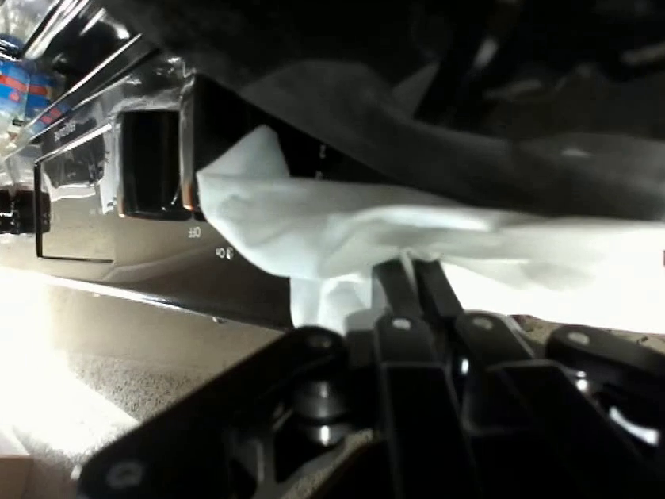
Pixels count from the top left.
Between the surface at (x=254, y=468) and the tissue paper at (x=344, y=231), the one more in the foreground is the surface at (x=254, y=468).
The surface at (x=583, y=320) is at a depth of 7 inches.
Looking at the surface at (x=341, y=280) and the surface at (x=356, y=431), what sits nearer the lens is the surface at (x=356, y=431).
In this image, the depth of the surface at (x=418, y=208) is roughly 7 inches.
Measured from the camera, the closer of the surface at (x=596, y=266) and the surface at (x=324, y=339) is the surface at (x=324, y=339).
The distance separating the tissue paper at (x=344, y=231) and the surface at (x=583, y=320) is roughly 3 inches.
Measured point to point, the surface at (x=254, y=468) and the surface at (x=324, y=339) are 1 inch apart.
